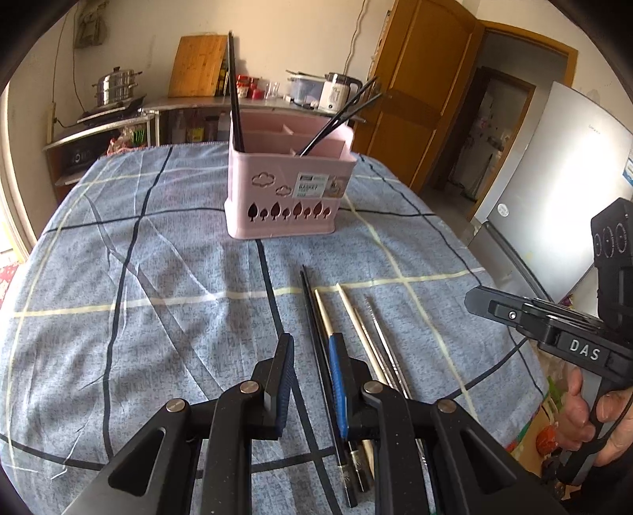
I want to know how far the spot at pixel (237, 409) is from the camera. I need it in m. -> 0.066 m.
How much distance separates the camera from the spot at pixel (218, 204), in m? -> 0.321 m.
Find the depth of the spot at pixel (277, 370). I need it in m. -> 0.090 m.
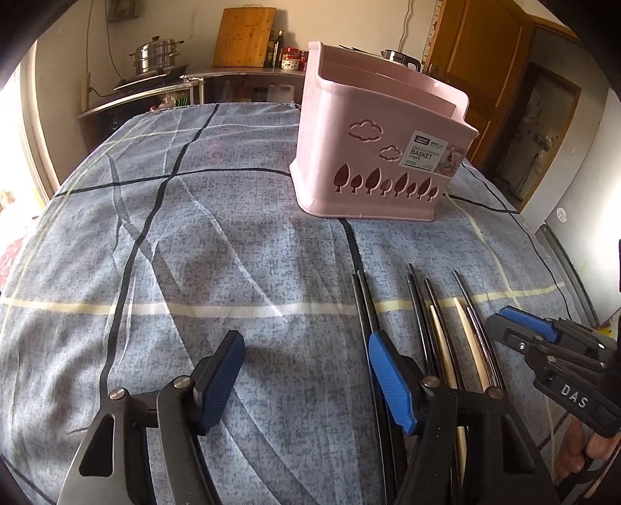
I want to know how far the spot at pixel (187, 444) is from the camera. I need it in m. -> 0.046 m.
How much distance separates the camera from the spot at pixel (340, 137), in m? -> 0.144 m.
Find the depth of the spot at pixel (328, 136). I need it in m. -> 0.144 m.
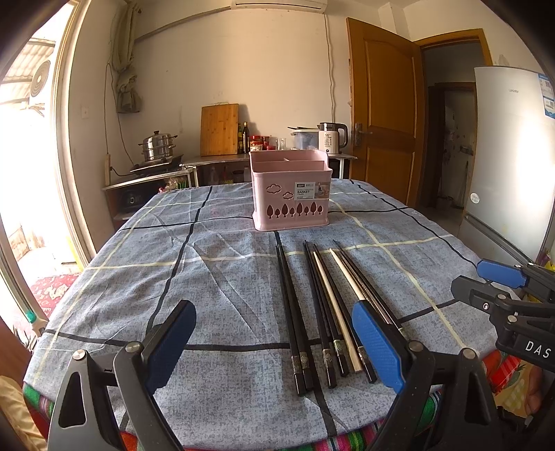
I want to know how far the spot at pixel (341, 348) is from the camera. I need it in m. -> 0.172 m.
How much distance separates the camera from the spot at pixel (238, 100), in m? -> 1.437 m.
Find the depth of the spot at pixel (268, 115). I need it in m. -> 1.528 m.
